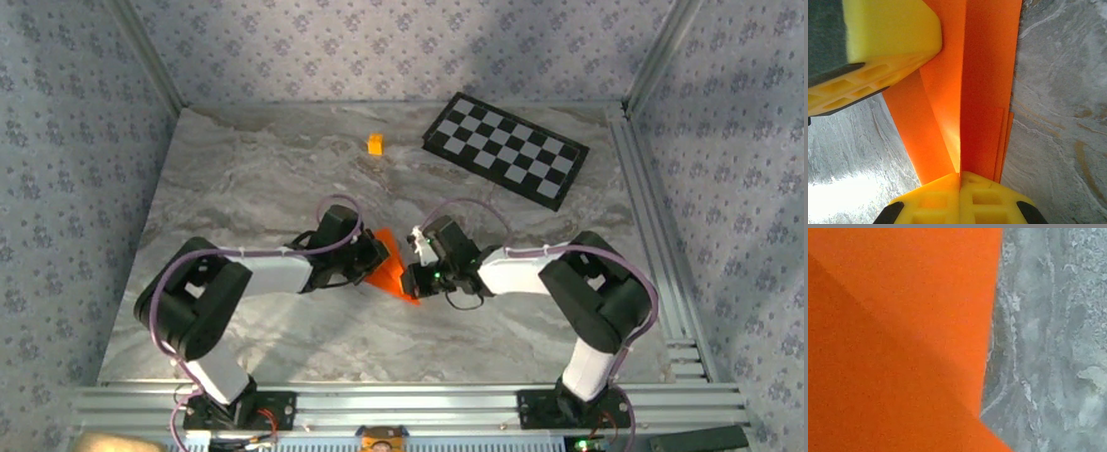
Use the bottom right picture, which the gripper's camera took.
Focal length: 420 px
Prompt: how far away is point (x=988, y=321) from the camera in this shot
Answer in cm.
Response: 11.3 cm

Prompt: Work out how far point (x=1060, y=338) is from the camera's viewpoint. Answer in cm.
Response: 15.1 cm

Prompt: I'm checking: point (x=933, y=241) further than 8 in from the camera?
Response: No

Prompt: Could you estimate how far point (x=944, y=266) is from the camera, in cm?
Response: 9.7 cm

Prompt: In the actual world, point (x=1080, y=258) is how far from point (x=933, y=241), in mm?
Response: 75 mm

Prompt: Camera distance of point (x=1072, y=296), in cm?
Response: 15.1 cm

